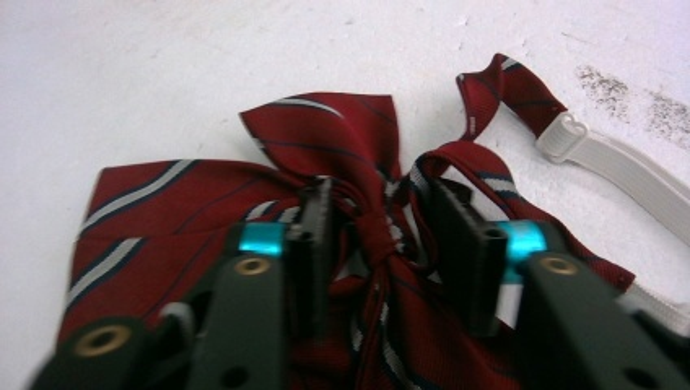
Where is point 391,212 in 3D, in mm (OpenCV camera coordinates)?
(13, 5, 100)

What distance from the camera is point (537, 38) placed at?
0.529 feet

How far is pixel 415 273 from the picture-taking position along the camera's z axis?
88 millimetres

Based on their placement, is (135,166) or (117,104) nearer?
(135,166)

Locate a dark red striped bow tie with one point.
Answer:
(326, 132)

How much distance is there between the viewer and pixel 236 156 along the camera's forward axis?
134 mm

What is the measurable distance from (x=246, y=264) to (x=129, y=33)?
0.177m

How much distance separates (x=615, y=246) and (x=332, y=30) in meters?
0.146

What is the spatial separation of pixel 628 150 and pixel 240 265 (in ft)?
0.404

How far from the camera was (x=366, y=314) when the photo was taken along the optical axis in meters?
0.082

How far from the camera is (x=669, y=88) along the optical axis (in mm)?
141

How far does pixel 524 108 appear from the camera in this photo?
0.129 meters

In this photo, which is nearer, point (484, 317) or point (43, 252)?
point (484, 317)

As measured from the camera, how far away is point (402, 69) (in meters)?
0.155

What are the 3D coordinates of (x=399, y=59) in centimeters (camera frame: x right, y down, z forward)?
(2.5, -6.1, 15.8)

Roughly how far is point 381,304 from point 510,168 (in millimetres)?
73

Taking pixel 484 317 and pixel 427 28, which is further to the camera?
pixel 427 28

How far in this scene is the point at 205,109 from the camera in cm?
14.8
